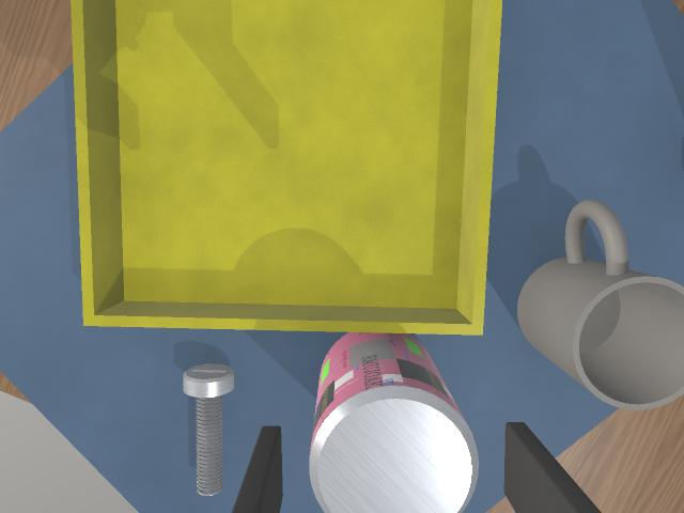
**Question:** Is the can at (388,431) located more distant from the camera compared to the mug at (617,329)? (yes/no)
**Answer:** no

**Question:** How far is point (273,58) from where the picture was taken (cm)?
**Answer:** 29.6 cm

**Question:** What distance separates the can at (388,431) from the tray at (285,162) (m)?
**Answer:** 0.169 m

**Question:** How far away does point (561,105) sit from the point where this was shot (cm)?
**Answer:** 30.2 cm

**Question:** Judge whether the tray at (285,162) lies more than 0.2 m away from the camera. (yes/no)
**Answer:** yes

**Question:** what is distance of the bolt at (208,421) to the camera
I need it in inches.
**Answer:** 12.0 in

